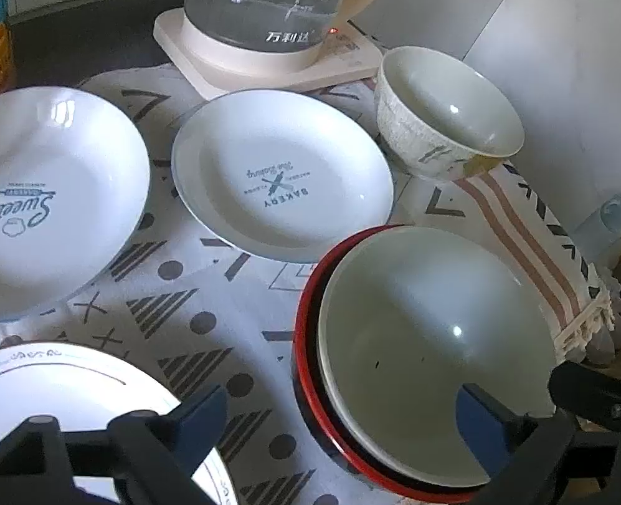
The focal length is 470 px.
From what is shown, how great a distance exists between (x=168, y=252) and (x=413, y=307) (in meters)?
0.175

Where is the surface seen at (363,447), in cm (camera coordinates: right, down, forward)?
(2.4, 9.1, 20.3)

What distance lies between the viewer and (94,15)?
395mm

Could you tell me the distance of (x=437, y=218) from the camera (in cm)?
41.0

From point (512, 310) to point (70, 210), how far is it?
0.317 meters

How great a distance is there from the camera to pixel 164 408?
237 millimetres

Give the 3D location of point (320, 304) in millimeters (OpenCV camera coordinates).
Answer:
(5, 26, 236)

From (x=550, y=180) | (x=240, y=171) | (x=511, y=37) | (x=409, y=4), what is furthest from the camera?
(x=550, y=180)

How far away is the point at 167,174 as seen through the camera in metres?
0.357

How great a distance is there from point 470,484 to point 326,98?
381 mm

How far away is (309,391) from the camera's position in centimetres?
21.2

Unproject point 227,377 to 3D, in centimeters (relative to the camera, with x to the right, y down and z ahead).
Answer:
(-5.3, 7.9, 28.5)

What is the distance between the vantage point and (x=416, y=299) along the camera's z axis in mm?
300

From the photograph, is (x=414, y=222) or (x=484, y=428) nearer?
(x=484, y=428)

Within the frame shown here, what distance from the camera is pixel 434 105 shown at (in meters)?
0.473

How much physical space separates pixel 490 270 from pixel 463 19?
2.765 ft

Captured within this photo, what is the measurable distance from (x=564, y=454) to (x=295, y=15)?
382 millimetres

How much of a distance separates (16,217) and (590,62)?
1.052 meters

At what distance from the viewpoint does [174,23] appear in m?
0.429

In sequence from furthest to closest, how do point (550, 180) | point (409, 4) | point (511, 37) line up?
1. point (550, 180)
2. point (511, 37)
3. point (409, 4)

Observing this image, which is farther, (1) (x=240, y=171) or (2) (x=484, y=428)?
(1) (x=240, y=171)

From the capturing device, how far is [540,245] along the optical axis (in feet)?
1.470
